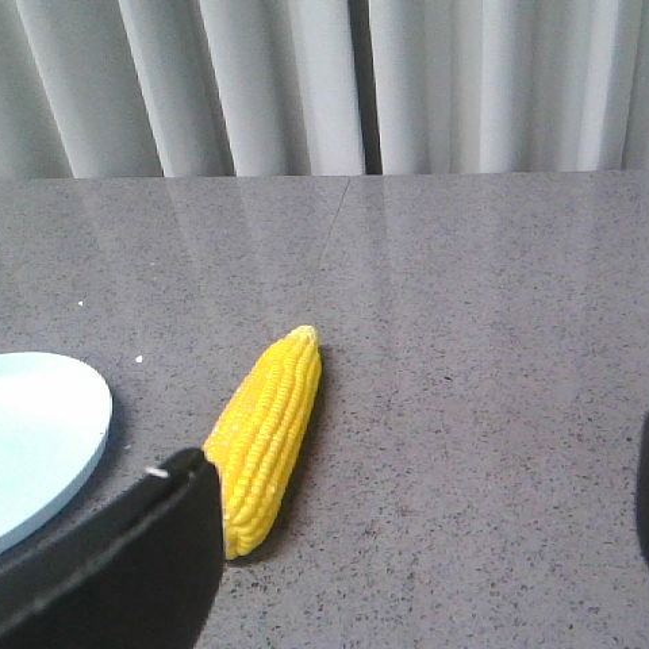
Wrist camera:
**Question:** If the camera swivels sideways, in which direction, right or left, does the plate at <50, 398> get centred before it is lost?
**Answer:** Left.

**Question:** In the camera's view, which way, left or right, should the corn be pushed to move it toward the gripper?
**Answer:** Right.

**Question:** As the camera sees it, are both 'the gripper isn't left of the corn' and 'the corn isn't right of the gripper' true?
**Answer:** Yes.

